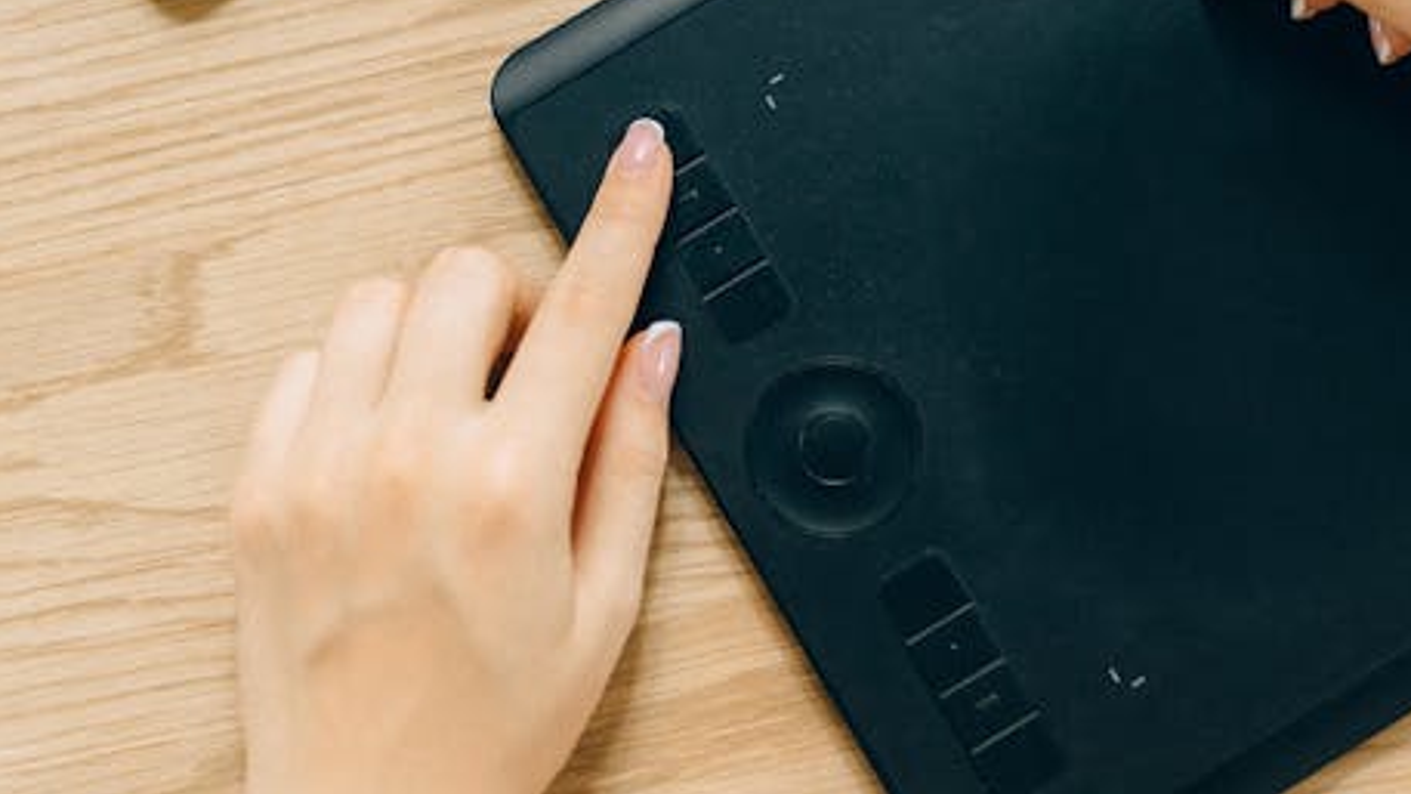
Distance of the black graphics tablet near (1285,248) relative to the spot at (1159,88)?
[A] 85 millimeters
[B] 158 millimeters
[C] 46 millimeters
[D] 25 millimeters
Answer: [C]
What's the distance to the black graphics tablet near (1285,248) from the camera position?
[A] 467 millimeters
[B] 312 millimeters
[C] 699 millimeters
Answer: [C]
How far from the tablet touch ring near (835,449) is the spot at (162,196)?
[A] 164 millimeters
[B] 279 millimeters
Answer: [A]
